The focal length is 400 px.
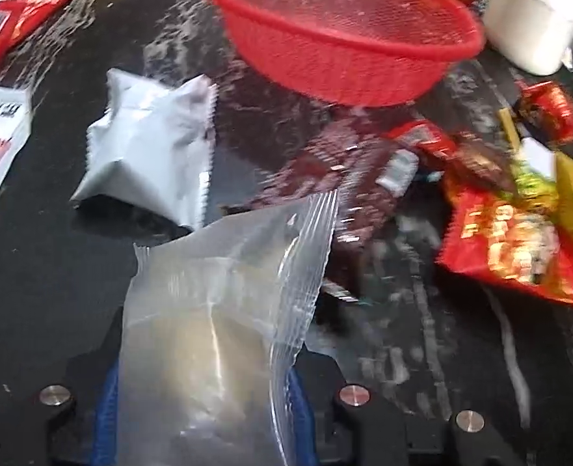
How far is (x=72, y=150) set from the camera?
17.3cm

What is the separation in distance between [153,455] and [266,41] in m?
0.176

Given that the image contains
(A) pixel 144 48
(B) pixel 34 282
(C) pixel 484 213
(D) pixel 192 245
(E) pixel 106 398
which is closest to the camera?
(E) pixel 106 398

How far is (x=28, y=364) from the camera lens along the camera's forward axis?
0.115 metres

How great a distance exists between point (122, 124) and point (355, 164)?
9.6cm

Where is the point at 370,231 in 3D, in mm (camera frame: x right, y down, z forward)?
(31, 0, 146)

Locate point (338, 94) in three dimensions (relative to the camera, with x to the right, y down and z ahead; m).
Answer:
(0.029, -0.071, 0.199)

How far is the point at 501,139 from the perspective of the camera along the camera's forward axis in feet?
0.795

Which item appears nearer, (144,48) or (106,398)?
(106,398)

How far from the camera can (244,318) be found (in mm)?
86

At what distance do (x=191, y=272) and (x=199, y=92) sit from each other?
0.358 ft

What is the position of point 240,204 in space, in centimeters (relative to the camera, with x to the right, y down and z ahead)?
(-2.0, -1.2, 17.2)

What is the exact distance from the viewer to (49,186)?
0.158m

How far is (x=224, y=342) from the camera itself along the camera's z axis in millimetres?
80

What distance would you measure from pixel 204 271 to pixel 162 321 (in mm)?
15

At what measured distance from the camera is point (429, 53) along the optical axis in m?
0.163

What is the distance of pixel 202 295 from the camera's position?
0.085 m

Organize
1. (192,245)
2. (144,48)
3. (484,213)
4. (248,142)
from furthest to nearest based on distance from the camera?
(144,48) > (248,142) > (484,213) > (192,245)

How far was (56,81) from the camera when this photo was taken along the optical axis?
202 mm

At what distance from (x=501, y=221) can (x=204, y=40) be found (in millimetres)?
216

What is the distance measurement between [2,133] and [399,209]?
20.7 centimetres

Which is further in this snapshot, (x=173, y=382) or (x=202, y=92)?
(x=202, y=92)

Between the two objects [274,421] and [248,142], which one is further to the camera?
[248,142]
